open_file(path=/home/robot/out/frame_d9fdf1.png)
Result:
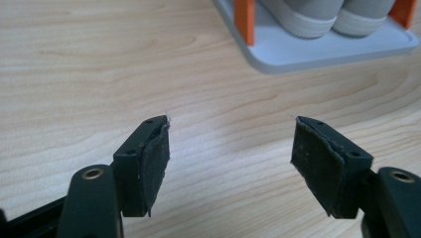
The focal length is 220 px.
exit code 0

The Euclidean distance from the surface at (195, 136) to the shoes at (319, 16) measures 18.2 cm.
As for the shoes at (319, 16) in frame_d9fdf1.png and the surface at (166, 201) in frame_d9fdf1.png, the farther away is the shoes at (319, 16) in frame_d9fdf1.png.
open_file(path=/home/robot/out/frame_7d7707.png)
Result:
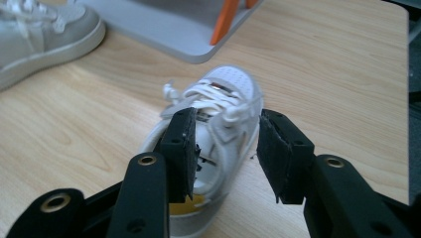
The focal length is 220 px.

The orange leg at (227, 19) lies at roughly 25.7 cm from the camera.
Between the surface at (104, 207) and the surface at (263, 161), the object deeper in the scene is the surface at (263, 161).
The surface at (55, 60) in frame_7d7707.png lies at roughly 24.2 cm from the camera.
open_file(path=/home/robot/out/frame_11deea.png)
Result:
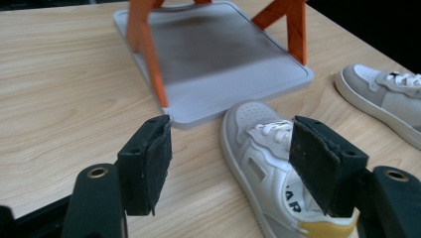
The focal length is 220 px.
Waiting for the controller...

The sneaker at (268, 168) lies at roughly 17.1 cm from the camera.
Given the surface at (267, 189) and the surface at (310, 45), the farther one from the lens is the surface at (310, 45).
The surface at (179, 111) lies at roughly 25.1 cm from the camera.
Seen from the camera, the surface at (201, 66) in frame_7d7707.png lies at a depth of 25.8 cm.
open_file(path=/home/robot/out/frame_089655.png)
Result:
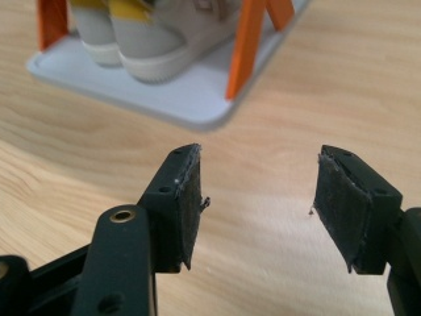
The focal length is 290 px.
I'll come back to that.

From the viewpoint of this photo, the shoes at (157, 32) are 22.9 cm away.
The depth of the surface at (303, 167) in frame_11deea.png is 8.6 cm.
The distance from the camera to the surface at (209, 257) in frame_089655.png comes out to 16.9 cm.
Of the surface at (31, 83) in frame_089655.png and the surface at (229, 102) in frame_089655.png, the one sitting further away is the surface at (31, 83) in frame_089655.png.
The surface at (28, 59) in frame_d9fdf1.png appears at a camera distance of 18.1 cm.
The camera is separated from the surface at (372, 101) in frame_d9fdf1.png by 21.5 cm.
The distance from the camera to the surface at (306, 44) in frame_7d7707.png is 29.2 cm.
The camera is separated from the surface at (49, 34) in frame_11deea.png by 31.2 cm.
